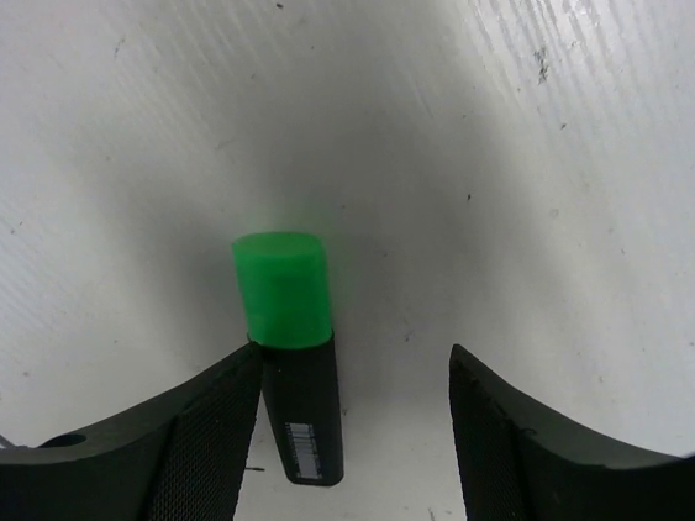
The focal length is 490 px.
Measured against the claw, the green-capped black highlighter @ column 293, row 354 lies left.
